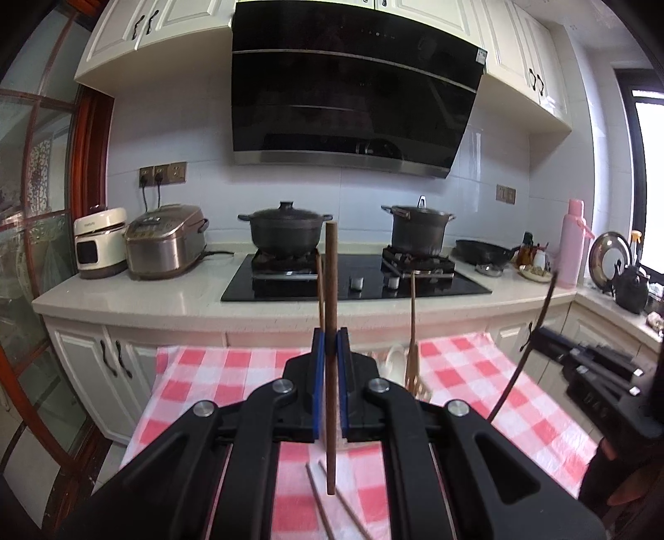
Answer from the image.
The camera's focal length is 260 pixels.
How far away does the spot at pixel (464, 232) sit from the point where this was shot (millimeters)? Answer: 1219 millimeters
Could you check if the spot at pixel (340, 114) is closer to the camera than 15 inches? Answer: nope
